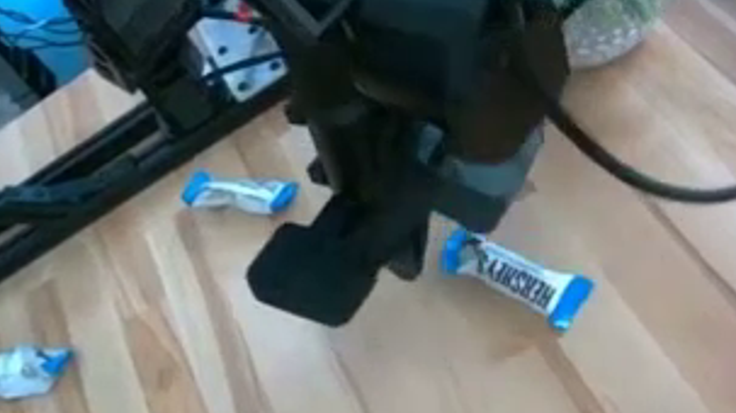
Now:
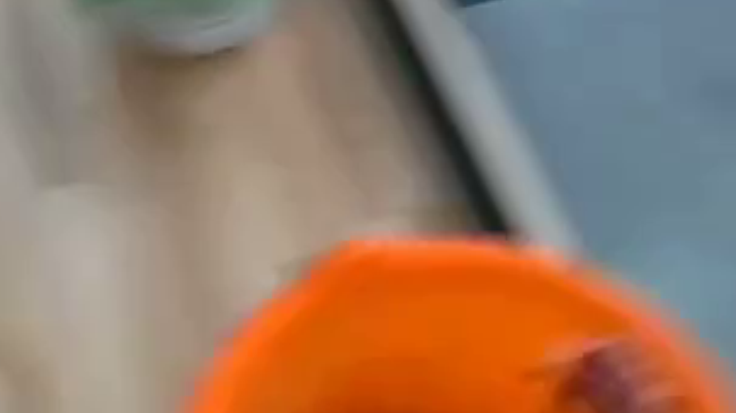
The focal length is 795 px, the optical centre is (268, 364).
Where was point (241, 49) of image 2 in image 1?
[644, 45]
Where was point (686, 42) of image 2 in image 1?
out of view
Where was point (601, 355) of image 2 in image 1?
out of view
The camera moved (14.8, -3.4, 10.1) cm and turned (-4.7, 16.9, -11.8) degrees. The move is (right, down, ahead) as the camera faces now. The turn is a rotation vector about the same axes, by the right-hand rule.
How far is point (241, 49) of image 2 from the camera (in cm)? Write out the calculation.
In image 1: (644, 45)
Lens distortion: small
Corrected for the turn = (644, 45) rotated by (4.7, -16.9, 11.8) degrees = (452, 59)
Shift in x = 452 - 241 = 211 px
Pixels from centre = 452 - 268 = 184 px
Depth = (focal length * move right - pixels from centre * move ahead) / shift = (795 * 14.8 - 184 * 10.1) / 211 = (11766 - 1858.4) / 211 = 9907.6 / 211 = 47.0 cm
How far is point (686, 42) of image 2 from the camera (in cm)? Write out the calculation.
In image 1: out of view, so can't triangulate
Depth by eye: about 149.2 cm
